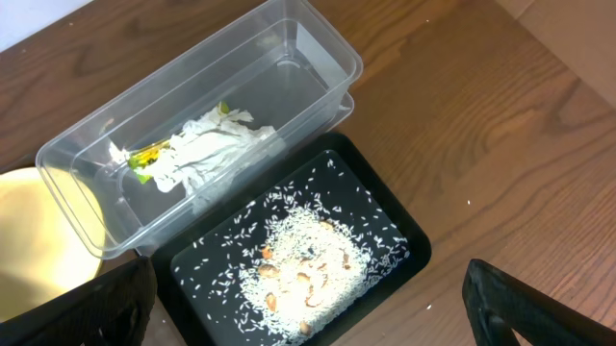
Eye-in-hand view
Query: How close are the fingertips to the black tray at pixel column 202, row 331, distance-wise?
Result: 12.6 inches.
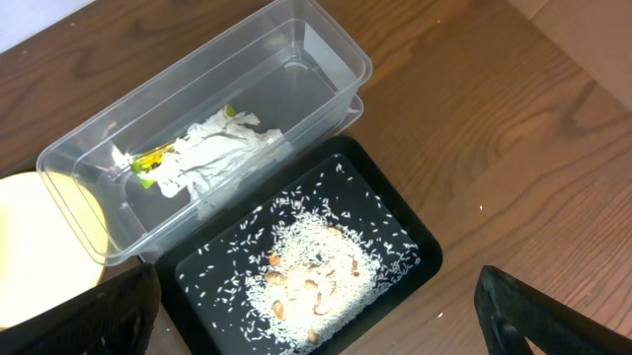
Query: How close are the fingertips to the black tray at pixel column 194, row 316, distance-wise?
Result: 12.6 inches.
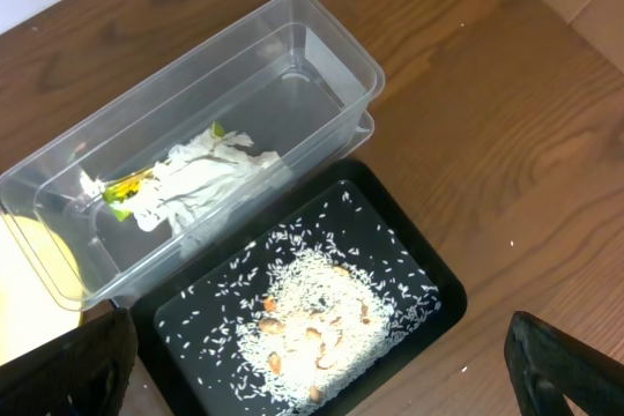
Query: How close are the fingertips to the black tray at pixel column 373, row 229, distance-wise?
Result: 12.2 inches.
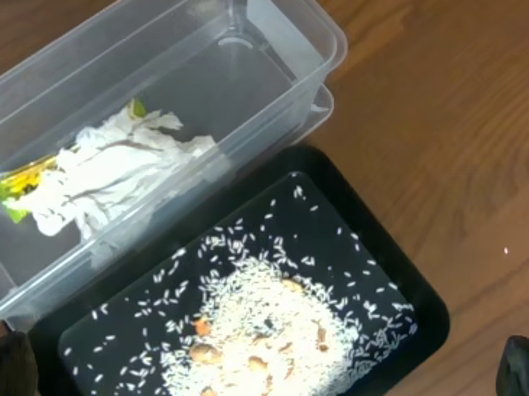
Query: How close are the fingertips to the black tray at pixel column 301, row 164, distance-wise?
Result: 12.6 inches.
